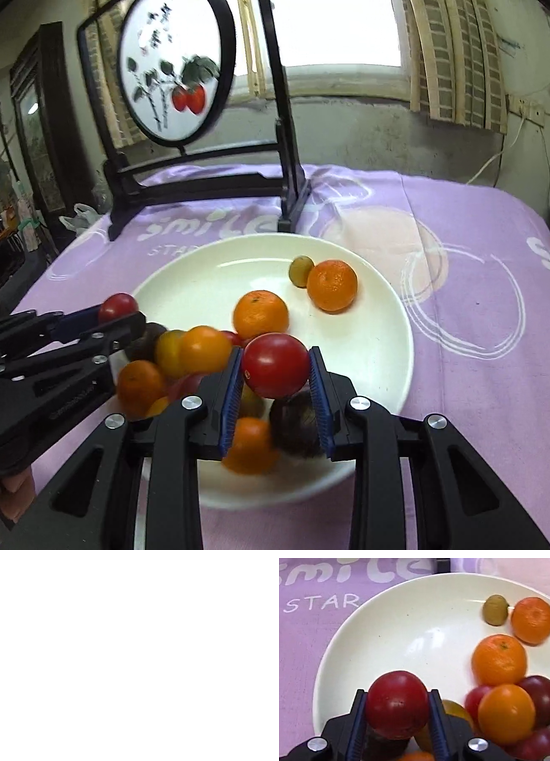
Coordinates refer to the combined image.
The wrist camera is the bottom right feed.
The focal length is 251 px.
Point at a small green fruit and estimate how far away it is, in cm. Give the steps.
Pixel: (496, 609)
Edges: (494, 626), (495, 594)
Apparent size = sqrt((495 - 494)^2 + (626 - 594)^2) = 32 px
Physical size ≈ 3.1 cm
Depth = focal length * physical size / apparent size = 251 * 3.1 / 32 = 24.3 cm
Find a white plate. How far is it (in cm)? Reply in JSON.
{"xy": [400, 628], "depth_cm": 22.9}
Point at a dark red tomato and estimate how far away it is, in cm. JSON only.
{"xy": [397, 704], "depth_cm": 10.4}
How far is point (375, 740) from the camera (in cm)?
14.4
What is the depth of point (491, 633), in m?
0.229
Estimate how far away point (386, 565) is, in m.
0.307
